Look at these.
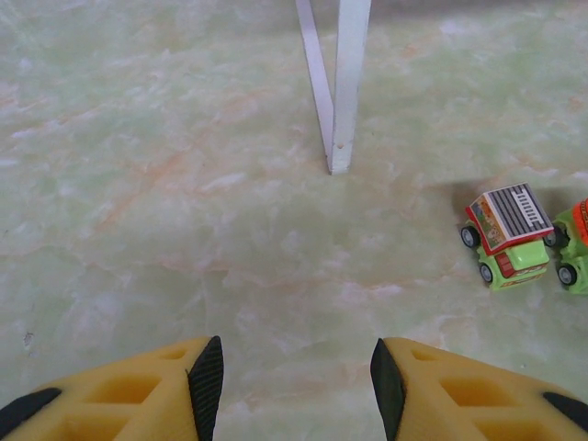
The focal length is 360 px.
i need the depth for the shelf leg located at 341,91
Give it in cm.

16.7 centimetres

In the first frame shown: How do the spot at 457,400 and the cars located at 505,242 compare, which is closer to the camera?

The spot at 457,400

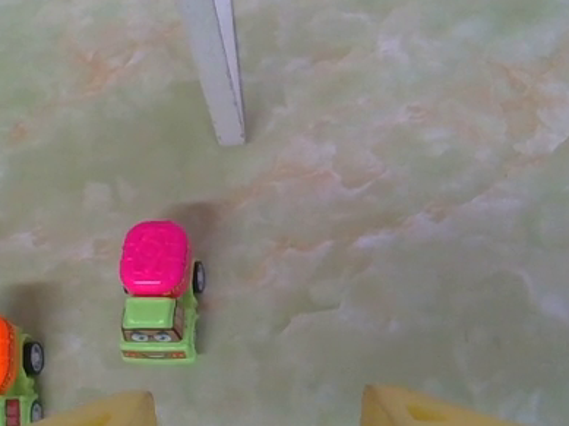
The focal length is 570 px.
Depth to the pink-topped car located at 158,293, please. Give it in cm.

21.0 centimetres

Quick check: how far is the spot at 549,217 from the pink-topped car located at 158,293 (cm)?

16.5 centimetres

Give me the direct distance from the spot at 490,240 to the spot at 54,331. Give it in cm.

18.7 centimetres

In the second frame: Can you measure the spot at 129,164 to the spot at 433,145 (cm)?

14.0 centimetres

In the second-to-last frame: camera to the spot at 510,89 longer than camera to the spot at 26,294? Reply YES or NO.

YES

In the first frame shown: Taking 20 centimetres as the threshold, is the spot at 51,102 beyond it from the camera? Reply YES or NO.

YES

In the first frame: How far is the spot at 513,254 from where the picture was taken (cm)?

18.4 centimetres

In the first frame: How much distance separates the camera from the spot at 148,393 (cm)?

6.6 centimetres

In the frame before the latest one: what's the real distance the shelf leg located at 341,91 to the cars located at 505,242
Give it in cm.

11.1 centimetres

